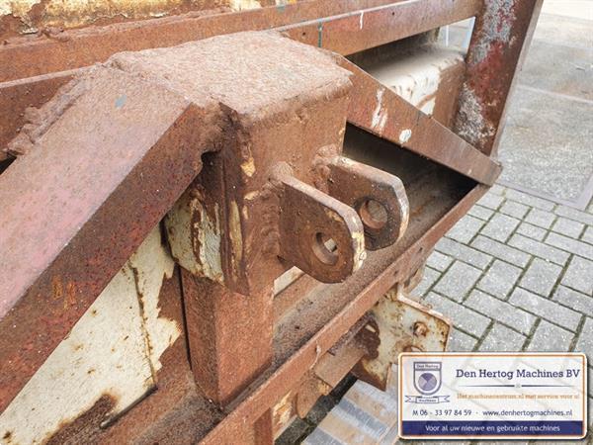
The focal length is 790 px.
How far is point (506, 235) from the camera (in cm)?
238.8
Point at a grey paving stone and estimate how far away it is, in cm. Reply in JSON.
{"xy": [546, 309], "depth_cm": 205.5}
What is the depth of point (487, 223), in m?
2.447
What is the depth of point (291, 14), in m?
1.020
